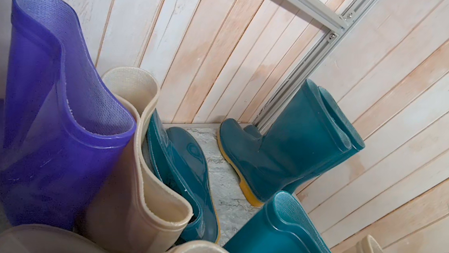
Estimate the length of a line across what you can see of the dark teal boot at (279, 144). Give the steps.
Real span ~ 27.3 cm
Edge pixels: (235, 169), (341, 111)
Span in the image = sqrt((341 - 235)**2 + (169 - 111)**2) = 121 px
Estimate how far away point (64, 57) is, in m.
0.212
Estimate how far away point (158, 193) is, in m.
0.207
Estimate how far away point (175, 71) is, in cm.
55.4
